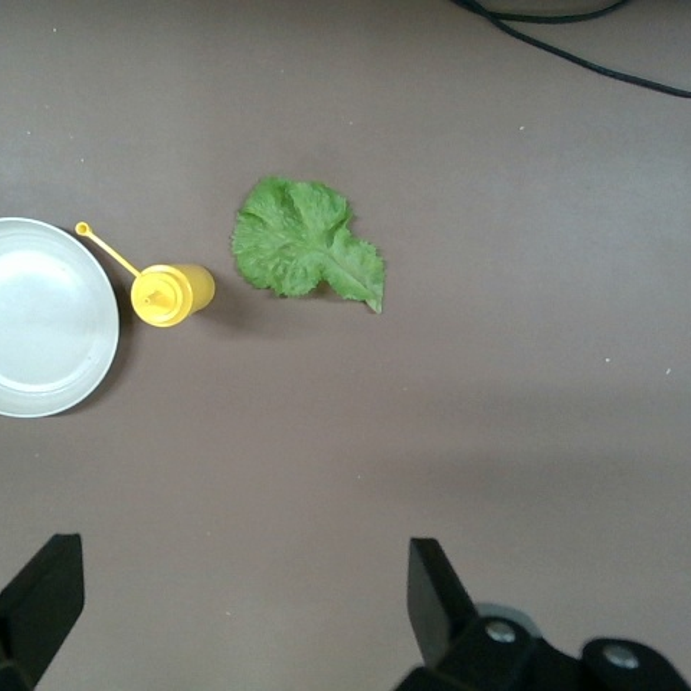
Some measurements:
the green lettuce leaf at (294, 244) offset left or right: right by 2.2 centimetres
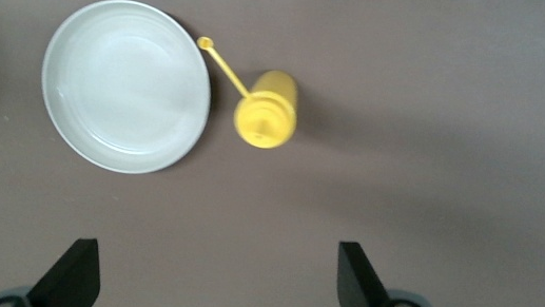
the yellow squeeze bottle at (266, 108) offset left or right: right by 2.5 centimetres
